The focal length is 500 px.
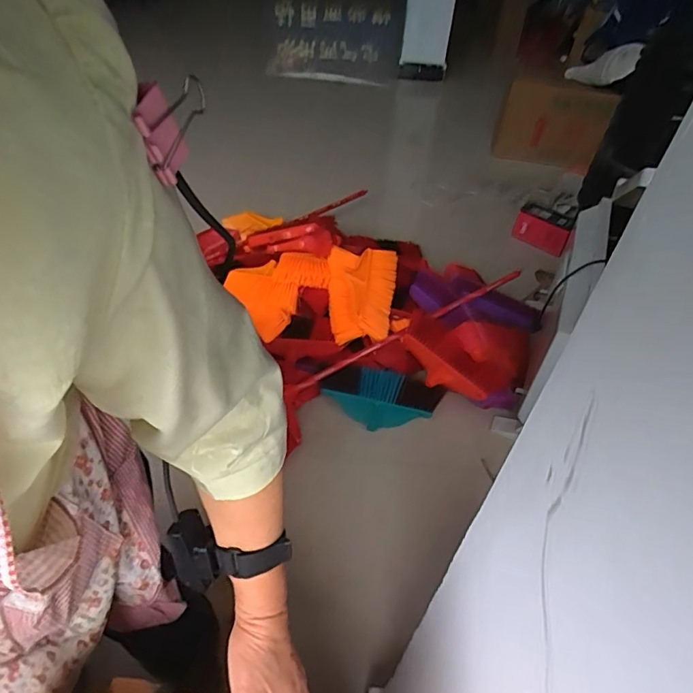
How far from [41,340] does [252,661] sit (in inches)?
14.58

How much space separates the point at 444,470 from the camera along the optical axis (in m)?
1.416

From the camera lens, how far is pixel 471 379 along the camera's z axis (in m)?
1.594

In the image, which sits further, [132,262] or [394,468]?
[394,468]

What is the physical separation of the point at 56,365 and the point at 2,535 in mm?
73

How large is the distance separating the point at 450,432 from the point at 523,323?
2.075 feet

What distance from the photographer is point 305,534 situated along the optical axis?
4.229 ft

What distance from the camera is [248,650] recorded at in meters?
0.423

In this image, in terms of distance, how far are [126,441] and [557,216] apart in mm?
2205

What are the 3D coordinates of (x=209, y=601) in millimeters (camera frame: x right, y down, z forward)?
(-285, 529, 1037)

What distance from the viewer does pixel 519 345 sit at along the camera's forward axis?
180.9cm

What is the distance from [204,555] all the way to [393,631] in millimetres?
839

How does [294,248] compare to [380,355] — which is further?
[294,248]

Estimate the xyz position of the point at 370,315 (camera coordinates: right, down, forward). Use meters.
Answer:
(0.079, -0.101, 1.629)

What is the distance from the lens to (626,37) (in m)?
2.241

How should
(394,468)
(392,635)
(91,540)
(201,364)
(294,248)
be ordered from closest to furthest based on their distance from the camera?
(201,364) < (91,540) < (392,635) < (394,468) < (294,248)

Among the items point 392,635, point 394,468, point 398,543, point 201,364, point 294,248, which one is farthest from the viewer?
point 294,248

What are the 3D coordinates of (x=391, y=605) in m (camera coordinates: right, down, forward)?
(0.105, 0.601, 1.160)

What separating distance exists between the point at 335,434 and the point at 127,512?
978 millimetres

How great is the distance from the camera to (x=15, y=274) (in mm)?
149

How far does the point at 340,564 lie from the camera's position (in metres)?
1.242

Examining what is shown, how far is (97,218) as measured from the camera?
165 millimetres
